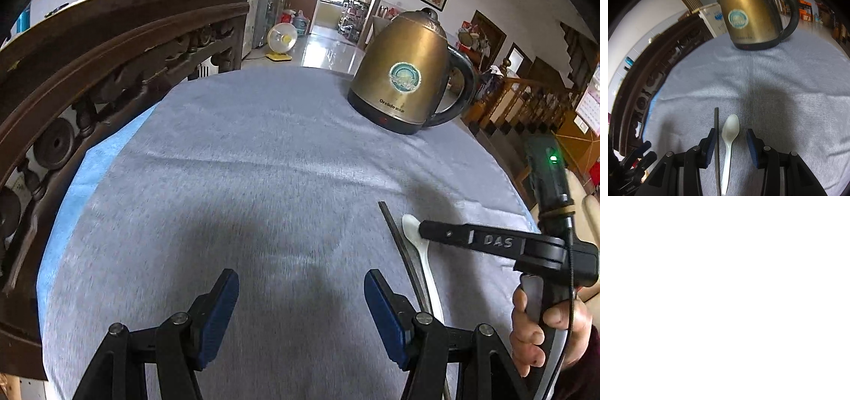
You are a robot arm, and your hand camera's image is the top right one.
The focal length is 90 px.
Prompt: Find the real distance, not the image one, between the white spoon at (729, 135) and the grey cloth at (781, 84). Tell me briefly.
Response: Looks like 126 millimetres.

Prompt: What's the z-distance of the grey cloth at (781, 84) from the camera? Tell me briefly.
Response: Around 145 millimetres.

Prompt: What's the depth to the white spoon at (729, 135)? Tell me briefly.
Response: The camera is 140 millimetres from the white spoon at (729, 135).

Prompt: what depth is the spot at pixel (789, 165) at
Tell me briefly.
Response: Its depth is about 58 millimetres.

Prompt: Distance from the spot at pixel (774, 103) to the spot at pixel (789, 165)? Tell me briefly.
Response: About 100 millimetres apart.

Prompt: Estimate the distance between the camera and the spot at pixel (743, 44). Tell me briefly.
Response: It's 203 millimetres away.

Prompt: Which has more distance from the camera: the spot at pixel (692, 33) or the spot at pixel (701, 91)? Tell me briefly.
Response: The farther one is the spot at pixel (692, 33).

